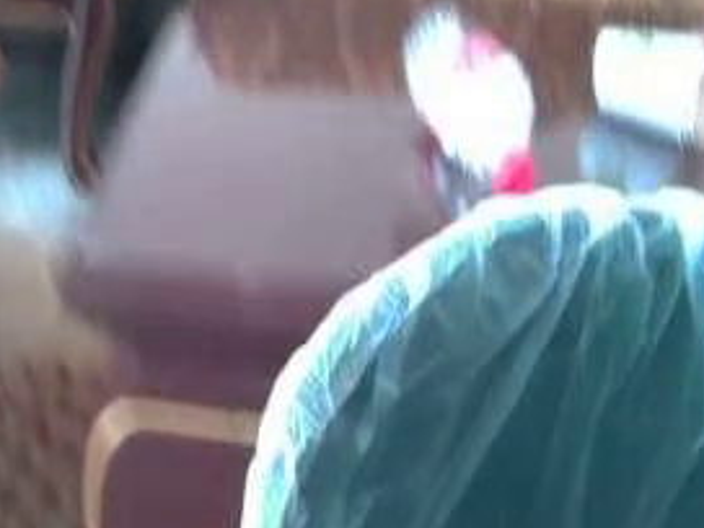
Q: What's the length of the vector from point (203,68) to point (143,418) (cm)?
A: Approximately 35.0 cm.
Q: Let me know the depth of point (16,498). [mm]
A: Approximately 1144 mm.
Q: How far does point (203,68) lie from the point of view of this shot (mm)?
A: Approximately 873 mm.
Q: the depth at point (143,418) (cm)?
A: Approximately 61.8 cm.
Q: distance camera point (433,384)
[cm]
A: Approximately 26.3 cm.
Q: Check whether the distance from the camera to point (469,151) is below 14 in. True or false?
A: False.
